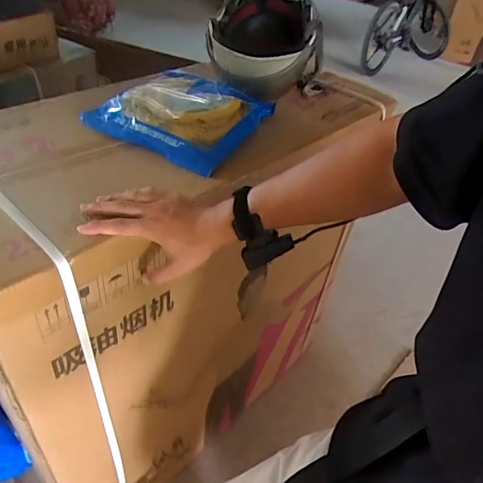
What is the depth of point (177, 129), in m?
0.770
